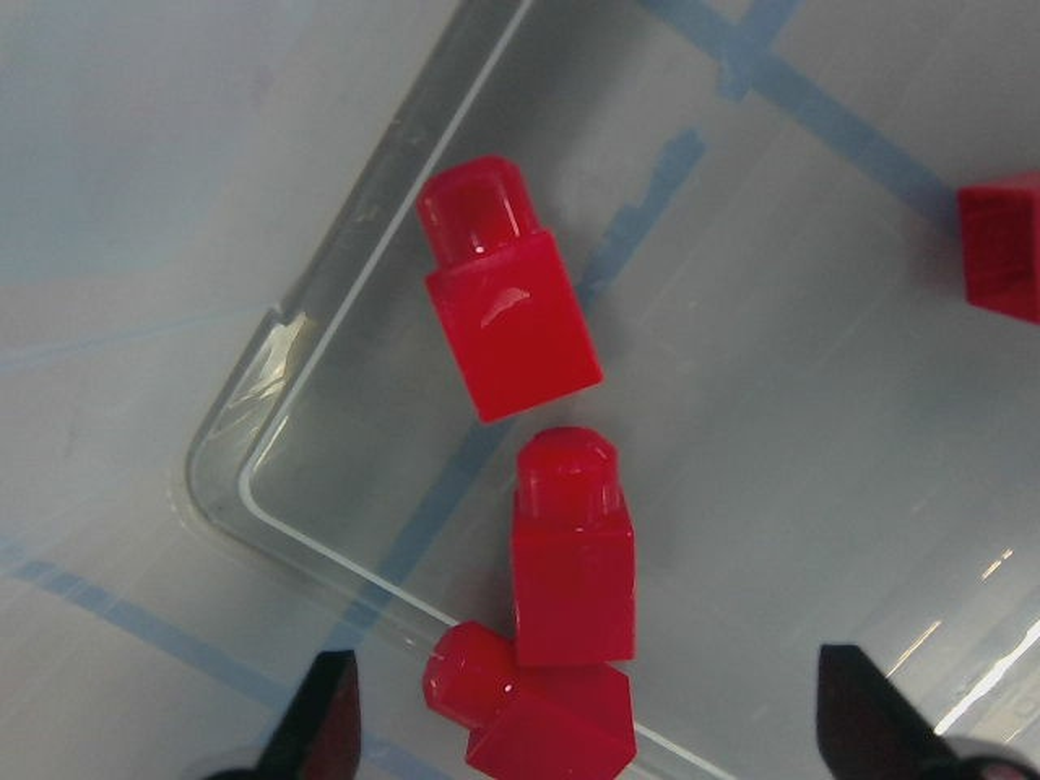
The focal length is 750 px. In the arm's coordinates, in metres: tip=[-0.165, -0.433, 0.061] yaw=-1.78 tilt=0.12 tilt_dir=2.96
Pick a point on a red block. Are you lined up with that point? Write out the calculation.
Red block: pixel (572, 546)
Going straight down, the gripper lands at: (573, 585)
Gap right in the image ≈ 0.000 m
Gap up in the image ≈ 0.010 m
Image right, in the arm's axes = (cos(yaw), sin(yaw)) = (cos(-1.78), sin(-1.78)) = (-0.208, -0.978)
Image up, in the arm's axes = (-sin(yaw), cos(yaw)) = (0.978, -0.208)
Move = gap right × image right + gap up × image up = 0.000 × (-0.208, -0.978) + 0.010 × (0.978, -0.208) = (0.010, -0.002) m
Target = tip + move = (-0.165, -0.433) + (0.010, -0.002) = (-0.155, -0.435) m
Distance to move = √(0.010² + (-0.002)²) = 0.010 m
Lined up (within 0.02 m)? 0.010 < 0.02, so yes
